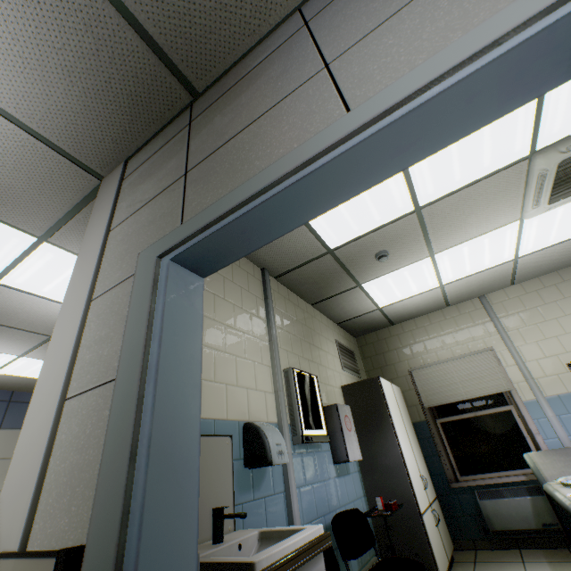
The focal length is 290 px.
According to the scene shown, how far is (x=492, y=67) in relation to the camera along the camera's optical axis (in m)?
0.75

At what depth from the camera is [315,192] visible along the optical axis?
1.02 m

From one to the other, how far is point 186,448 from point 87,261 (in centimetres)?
129

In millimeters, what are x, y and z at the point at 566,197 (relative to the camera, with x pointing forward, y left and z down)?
(2979, -2937, -917)

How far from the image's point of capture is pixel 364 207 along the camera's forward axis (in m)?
2.80

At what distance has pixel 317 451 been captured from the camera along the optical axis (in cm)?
291

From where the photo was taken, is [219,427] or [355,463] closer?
[219,427]

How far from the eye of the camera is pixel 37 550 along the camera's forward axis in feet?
2.87

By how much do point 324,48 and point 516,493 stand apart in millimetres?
5383

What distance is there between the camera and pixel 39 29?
146cm

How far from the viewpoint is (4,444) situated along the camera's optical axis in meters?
5.40

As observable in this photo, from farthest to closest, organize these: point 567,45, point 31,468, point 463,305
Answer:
point 463,305 > point 31,468 > point 567,45

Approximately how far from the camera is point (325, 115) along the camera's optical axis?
103 centimetres

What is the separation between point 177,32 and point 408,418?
5.04 metres

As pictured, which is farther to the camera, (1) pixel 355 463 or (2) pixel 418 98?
(1) pixel 355 463

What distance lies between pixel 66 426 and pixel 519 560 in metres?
4.92

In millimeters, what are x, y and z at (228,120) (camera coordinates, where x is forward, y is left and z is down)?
(1451, 288, -837)

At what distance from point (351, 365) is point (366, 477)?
5.69ft

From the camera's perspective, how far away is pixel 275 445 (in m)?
2.04

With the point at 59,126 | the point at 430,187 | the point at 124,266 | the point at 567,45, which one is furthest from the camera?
the point at 430,187

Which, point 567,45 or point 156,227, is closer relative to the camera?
point 567,45

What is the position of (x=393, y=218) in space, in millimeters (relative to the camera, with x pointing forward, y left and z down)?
(2990, -1126, -706)

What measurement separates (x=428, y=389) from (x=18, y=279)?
228 inches
